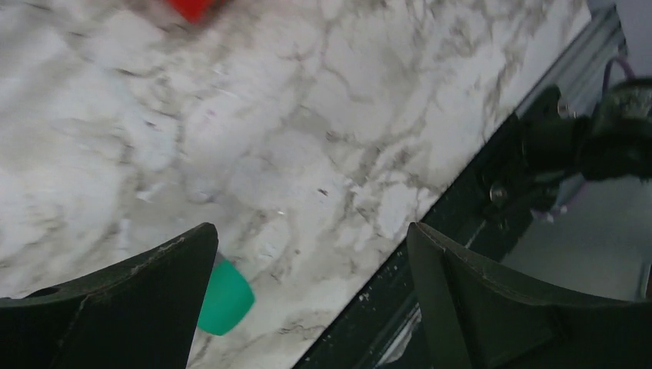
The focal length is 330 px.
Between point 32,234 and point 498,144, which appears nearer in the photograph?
point 32,234

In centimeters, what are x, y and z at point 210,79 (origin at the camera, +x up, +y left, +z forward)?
(7.6, 8.3, 23.2)

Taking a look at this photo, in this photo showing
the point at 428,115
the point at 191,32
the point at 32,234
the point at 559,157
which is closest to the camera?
the point at 32,234

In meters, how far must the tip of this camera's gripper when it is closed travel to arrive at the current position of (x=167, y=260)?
0.064

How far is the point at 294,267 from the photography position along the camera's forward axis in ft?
0.882

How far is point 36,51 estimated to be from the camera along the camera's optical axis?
186mm

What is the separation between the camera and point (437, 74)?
34.1 centimetres

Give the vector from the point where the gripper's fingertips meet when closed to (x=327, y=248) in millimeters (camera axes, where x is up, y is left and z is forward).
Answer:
(-32, -5, 134)

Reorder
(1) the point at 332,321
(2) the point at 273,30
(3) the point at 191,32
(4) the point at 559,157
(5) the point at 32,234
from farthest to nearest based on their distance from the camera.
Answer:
(4) the point at 559,157, (1) the point at 332,321, (2) the point at 273,30, (3) the point at 191,32, (5) the point at 32,234

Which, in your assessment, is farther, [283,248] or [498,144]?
[498,144]

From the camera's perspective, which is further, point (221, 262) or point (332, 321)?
point (332, 321)

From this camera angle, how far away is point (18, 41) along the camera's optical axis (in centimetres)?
18.3

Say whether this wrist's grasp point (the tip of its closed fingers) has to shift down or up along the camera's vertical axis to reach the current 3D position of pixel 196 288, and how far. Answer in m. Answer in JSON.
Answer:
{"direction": "down", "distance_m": 0.019}

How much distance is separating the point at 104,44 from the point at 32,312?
0.202 meters

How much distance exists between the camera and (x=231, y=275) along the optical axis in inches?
8.75

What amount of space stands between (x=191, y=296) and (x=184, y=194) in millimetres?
123

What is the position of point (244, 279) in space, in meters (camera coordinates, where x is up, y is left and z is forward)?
(-0.063, 0.059, 0.229)

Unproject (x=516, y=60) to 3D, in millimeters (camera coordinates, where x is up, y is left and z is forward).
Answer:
(158, -231, 408)

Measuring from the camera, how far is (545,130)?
14.72 inches

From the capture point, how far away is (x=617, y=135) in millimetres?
300

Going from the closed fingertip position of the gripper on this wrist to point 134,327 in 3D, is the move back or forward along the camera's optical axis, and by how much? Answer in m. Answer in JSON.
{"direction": "back", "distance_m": 0.065}

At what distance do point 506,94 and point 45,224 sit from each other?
45.2 centimetres

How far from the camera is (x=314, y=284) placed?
27.8 centimetres

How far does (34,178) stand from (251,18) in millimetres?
174

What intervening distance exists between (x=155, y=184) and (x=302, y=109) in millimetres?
122

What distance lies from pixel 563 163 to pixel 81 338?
0.426 metres

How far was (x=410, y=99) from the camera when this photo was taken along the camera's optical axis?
0.324 metres
